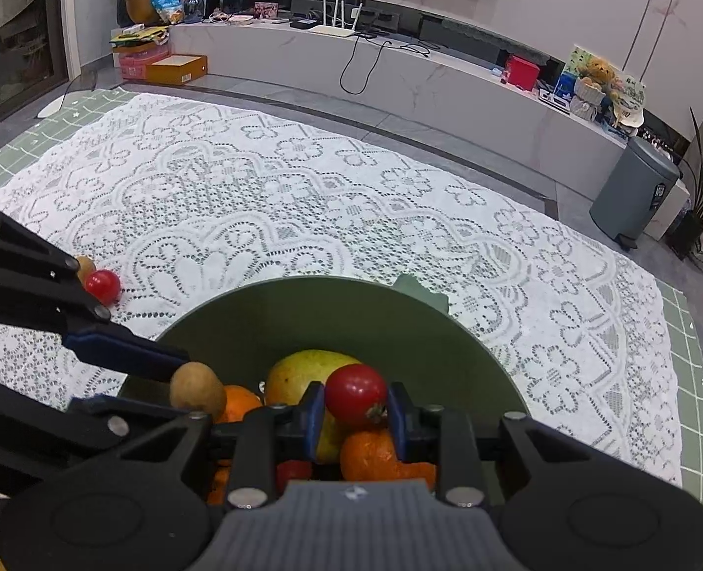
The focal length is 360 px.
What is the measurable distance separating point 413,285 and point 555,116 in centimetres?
148.7

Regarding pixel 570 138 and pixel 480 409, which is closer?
pixel 480 409

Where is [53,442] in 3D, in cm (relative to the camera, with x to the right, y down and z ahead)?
(-7.9, 4.0, 6.7)

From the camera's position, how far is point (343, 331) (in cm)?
20.5

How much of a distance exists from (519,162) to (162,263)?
155.3 centimetres

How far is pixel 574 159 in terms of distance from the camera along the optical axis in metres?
1.313

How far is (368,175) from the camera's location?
0.419 metres

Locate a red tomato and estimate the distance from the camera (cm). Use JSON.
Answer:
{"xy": [102, 285], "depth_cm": 24.2}

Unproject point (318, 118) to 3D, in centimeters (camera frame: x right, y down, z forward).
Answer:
(-13.8, -70.3, 144.7)

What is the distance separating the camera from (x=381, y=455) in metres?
0.140

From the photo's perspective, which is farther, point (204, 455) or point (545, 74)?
point (545, 74)

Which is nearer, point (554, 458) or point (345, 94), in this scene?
point (554, 458)

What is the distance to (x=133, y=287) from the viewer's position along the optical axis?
0.271 m

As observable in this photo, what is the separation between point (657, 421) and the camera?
248 mm

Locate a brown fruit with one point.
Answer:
(85, 266)

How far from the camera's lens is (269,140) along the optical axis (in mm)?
448

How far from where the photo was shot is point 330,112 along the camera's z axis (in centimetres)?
149.8

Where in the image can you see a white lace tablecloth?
(312, 208)

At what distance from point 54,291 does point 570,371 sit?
1.159ft

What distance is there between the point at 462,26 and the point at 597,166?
0.885 m
